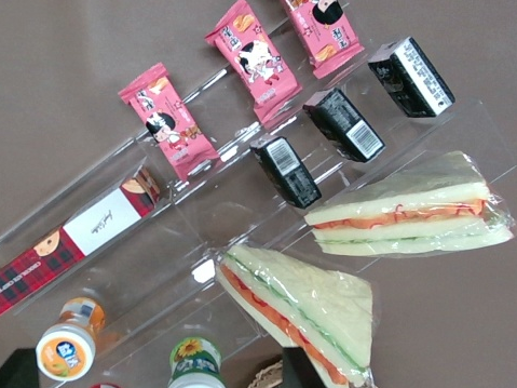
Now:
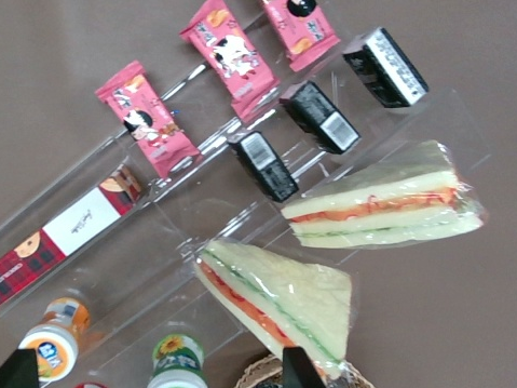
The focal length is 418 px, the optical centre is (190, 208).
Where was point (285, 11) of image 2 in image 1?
[311, 18]
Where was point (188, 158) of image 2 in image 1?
[207, 161]
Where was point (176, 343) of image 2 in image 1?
[194, 346]
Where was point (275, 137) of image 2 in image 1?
[297, 144]
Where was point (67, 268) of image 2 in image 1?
[83, 268]
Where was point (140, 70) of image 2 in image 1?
[164, 73]
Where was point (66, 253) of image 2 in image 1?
[85, 253]
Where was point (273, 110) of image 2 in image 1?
[295, 116]
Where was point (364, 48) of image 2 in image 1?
[392, 57]
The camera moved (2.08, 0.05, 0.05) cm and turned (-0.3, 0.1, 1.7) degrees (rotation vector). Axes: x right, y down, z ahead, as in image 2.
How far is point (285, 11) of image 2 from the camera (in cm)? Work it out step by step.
In image 1: (311, 18)
Lens distortion: small
Corrected for the turn = (311, 18) rotated by (0.3, -0.1, -1.7) degrees = (305, 12)
Parallax in x = 305 − 285 = 20 px
Pixels from centre = 305 − 190 = 115 px
Depth = (focal length × move right − pixels from centre × move ahead) ÷ parallax = (418 × 2.08 − 115 × 0.05) ÷ 20 = (869.44 − 5.75) ÷ 20 = 863.69 ÷ 20 = 43.2 cm
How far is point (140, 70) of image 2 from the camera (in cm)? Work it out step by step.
In image 1: (164, 73)
Lens distortion: small
Corrected for the turn = (164, 73) rotated by (0.3, -0.1, -1.7) degrees = (159, 71)
Parallax in x = 159 − 140 = 19 px
Pixels from centre = 159 − 190 = -31 px
Depth = (focal length × move right − pixels from centre × move ahead) ÷ parallax = (418 × 2.08 − (-31) × 0.05) ÷ 19 = (869.44 − (-1.55)) ÷ 19 = 870.99 ÷ 19 = 45.8 cm
